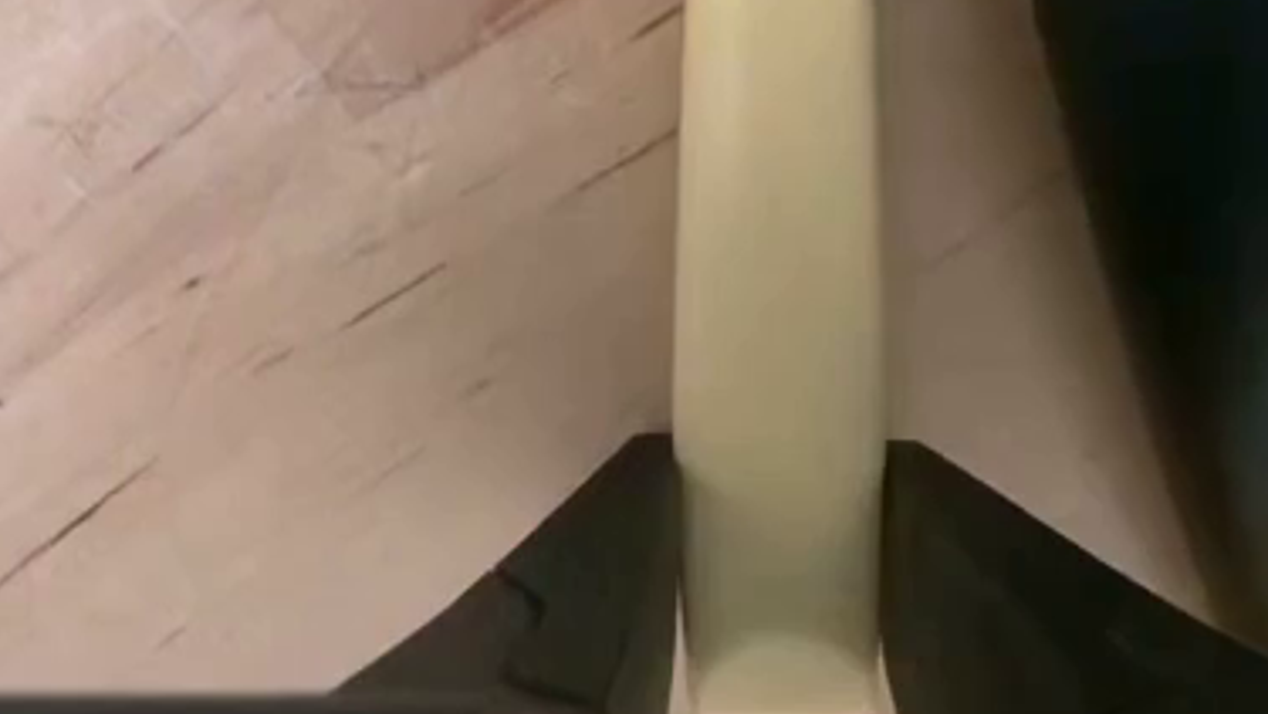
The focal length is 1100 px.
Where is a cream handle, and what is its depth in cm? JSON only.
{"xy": [779, 421], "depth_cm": 9.5}
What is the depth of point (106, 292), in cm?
9.9
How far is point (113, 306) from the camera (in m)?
0.100
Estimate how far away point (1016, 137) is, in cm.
10.1
